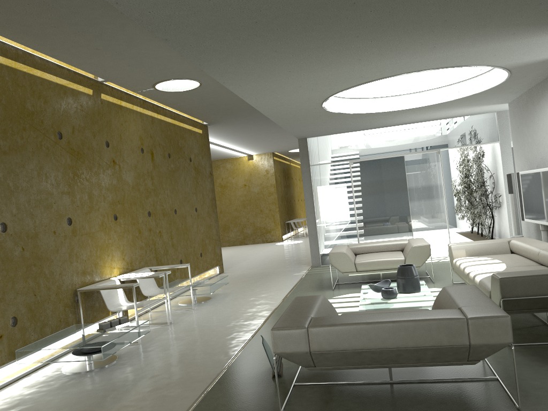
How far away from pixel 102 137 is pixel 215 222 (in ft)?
14.5

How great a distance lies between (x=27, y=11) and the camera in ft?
13.6

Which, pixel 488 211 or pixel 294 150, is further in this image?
pixel 294 150

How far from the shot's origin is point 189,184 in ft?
30.2

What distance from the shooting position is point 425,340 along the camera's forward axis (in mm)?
2915

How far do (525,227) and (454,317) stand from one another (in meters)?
6.18

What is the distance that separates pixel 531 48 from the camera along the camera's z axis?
4.95m

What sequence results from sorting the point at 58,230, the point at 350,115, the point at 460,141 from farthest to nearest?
the point at 460,141 → the point at 350,115 → the point at 58,230

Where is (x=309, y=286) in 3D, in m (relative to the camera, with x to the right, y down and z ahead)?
(0.57, 1.32, 7.70)

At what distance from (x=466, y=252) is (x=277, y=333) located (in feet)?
13.4

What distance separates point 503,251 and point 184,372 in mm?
4383

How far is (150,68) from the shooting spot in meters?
6.12

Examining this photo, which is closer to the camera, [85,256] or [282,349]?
[282,349]

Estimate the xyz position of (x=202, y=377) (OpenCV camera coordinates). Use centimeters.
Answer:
(-61, 145, 400)

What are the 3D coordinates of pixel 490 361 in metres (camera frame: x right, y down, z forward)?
(1.67, 1.20, 3.65)

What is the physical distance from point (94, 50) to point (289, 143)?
34.0 feet

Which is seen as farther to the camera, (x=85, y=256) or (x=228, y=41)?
(x=85, y=256)

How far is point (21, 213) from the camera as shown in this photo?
15.6 ft

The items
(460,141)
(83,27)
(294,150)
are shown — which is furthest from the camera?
(294,150)

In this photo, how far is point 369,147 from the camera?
9.67 meters

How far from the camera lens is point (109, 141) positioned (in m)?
6.53

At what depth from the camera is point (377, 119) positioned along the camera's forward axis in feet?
27.8

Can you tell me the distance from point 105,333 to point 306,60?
3.30 meters
